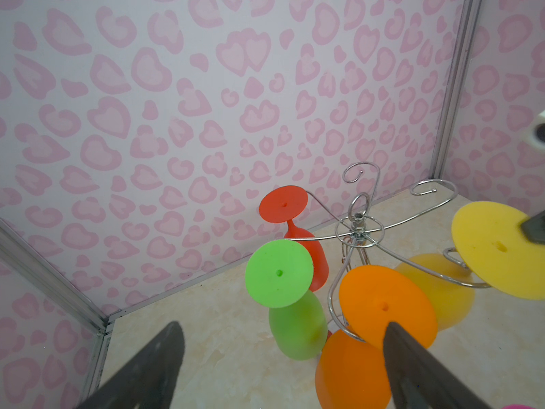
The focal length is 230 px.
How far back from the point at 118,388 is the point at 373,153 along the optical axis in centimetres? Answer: 66.0 centimetres
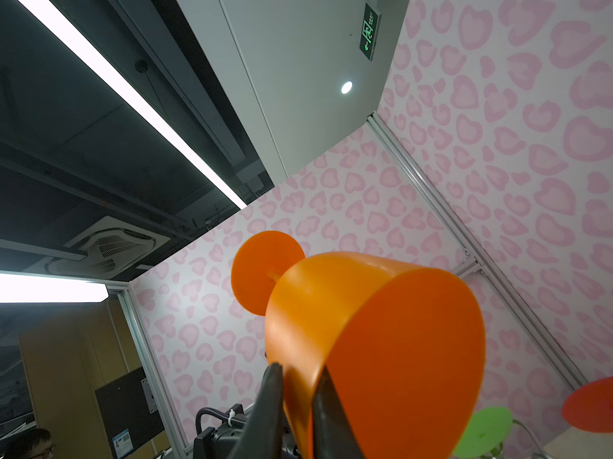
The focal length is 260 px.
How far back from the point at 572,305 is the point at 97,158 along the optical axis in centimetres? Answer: 190.0 centimetres
